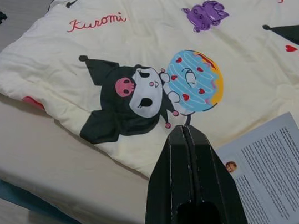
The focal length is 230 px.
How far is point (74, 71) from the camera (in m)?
0.444
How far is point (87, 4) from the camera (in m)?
0.561
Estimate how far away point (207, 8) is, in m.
0.539
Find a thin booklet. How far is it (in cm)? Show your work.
Position in the image: (284, 174)
Endpoints: (249, 132), (297, 223)
Apparent span = √((297 - 249)² + (223 - 132)²) = 103 px
Physical span ≈ 13.6 cm
Depth = focal length · physical span / apparent span = 230 · 13.6 / 103 = 30.4 cm
